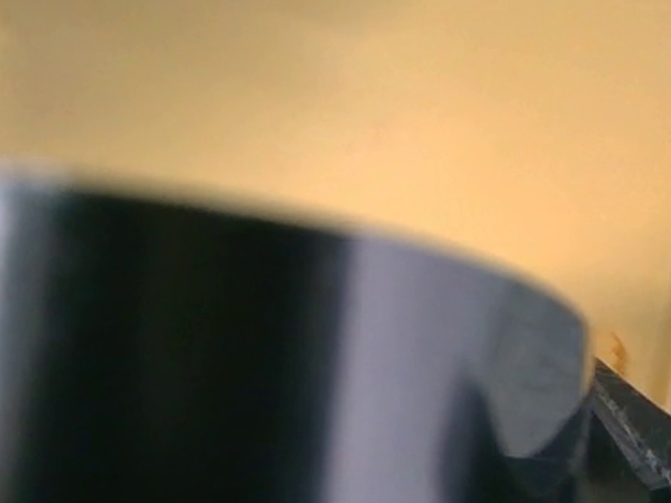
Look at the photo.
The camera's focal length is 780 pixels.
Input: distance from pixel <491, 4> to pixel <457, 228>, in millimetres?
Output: 87 mm
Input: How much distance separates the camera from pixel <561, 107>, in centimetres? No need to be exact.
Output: 27 cm
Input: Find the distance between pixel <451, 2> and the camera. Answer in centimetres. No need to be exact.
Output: 29 cm
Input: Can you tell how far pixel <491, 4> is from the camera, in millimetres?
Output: 288 mm
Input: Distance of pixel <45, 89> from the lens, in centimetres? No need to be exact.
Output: 33 cm
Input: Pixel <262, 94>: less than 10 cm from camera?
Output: No
